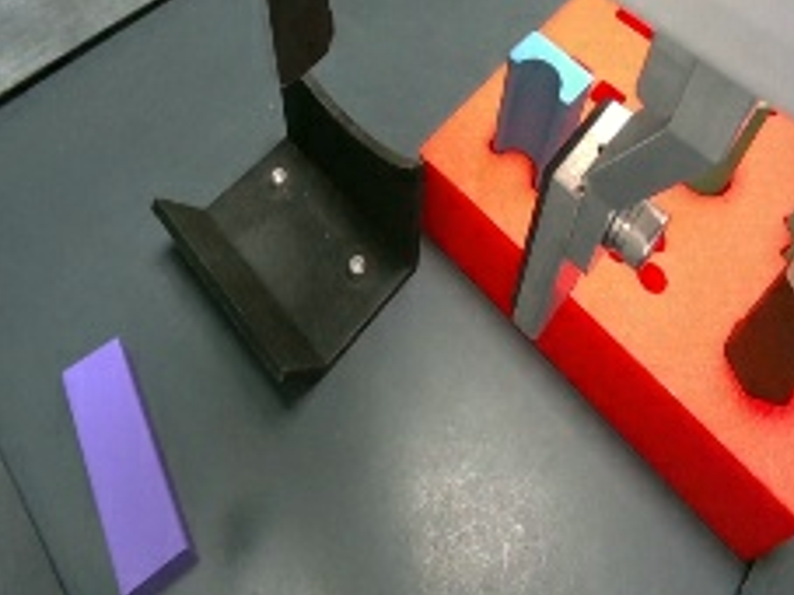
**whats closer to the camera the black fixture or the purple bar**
Looks like the purple bar.

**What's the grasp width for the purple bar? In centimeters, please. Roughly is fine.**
3 cm

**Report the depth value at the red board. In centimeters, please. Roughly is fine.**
About 27 cm.

